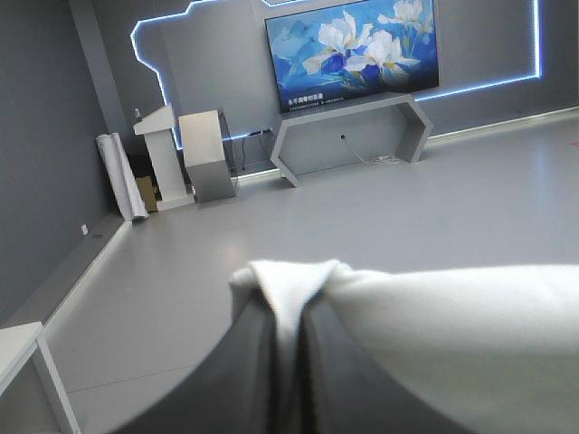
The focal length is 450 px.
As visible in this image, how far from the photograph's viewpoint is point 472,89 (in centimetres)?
277.2

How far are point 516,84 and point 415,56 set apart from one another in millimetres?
668

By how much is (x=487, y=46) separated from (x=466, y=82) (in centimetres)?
23.3

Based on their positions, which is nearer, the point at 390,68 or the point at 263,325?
the point at 263,325

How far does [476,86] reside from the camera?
276.6cm

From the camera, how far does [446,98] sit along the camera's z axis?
2776 millimetres

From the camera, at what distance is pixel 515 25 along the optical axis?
2.685 m

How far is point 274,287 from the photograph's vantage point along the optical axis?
0.109m

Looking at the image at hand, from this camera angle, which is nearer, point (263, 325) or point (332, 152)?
point (263, 325)

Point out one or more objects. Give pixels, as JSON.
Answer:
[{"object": "T-shirt", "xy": [433, 307]}]

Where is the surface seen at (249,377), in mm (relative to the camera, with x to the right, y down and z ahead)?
(-6, 30, 74)

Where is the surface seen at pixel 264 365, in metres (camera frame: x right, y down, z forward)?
(-0.004, 0.032, 0.083)

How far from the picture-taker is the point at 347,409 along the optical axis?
0.210ft

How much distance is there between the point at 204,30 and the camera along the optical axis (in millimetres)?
2645

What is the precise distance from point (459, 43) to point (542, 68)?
546mm

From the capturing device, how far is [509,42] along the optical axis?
106.60 inches

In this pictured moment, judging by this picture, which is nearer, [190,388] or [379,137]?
[190,388]

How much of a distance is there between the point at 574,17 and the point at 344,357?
329.6 centimetres
